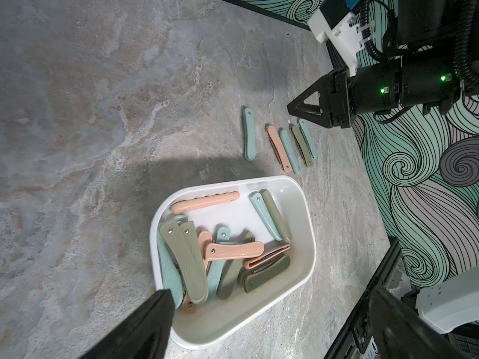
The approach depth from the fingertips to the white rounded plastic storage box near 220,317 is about 3.9 inches.
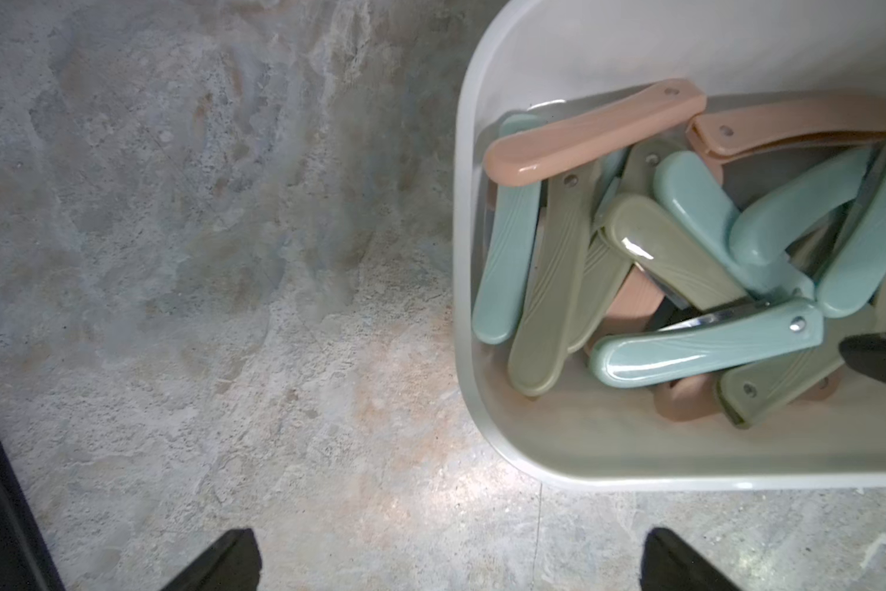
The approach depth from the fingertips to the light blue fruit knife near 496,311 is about 3.7 inches.
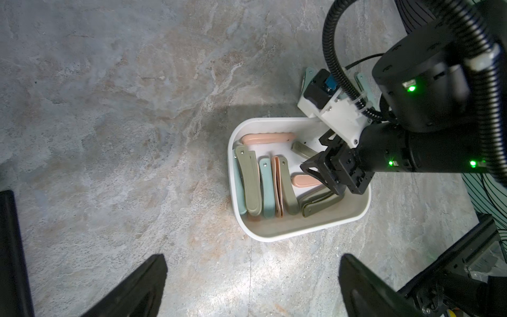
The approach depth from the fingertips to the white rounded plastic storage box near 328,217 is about 6.7 inches.
